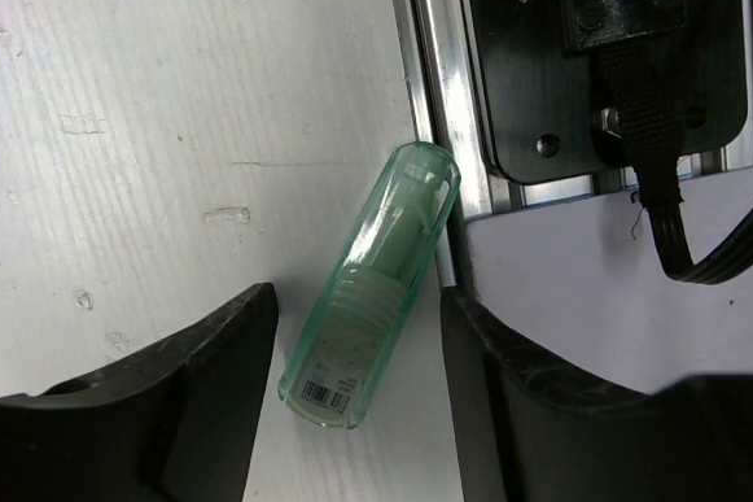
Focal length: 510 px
how long the mint highlighter at [364, 286] in real life
A) 0.02 m
B) 0.08 m
C) 0.03 m
D) 0.05 m
-> B)
What distance is the mint highlighter at [364, 286] from the camera at?
A) 0.41 m
B) 0.70 m
C) 0.14 m
D) 0.24 m
-> C)
Between the metal rail at [443, 118] and the mint highlighter at [364, 286], how far is it?
A) 0.03 m
B) 0.01 m
C) 0.05 m
-> C)
Quick one: is the mint highlighter at [364, 286] under 0.012 m wide?
A) No
B) Yes
-> A)
